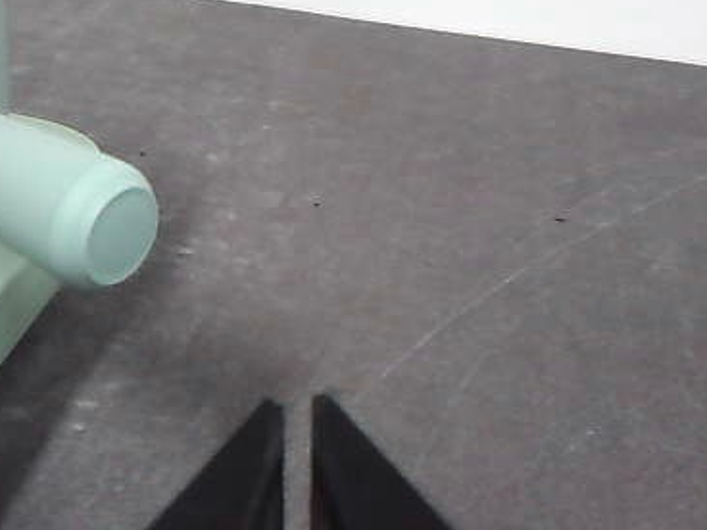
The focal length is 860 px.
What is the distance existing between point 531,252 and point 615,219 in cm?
6.6

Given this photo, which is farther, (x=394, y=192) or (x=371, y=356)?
(x=394, y=192)

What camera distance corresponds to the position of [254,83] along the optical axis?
1.881 feet

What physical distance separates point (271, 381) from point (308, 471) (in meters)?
0.046

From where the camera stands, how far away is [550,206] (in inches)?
18.60

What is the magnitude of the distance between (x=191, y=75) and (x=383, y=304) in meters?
0.269

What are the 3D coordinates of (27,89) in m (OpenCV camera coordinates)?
(-0.202, -0.109, 0.522)

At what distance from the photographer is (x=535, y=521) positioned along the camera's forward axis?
290mm

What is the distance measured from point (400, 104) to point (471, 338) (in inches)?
9.66

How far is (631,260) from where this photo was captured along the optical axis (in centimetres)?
43.5

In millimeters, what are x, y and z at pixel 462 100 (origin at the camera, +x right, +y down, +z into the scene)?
(73, -112, 589)

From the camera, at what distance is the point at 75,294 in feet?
1.169

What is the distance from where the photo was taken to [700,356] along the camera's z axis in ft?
1.236

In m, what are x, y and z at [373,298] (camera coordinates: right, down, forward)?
(0.009, 0.015, 0.382)

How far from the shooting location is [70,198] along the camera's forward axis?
0.620 ft

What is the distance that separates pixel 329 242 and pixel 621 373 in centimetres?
14.2

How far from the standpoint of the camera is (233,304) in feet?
1.201

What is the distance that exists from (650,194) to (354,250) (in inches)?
7.48

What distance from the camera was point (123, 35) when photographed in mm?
620

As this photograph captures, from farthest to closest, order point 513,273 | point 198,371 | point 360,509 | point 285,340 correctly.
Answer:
point 513,273, point 285,340, point 198,371, point 360,509

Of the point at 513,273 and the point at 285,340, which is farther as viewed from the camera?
the point at 513,273

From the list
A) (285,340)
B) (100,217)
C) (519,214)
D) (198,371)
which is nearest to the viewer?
(100,217)

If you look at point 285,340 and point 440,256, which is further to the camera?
point 440,256
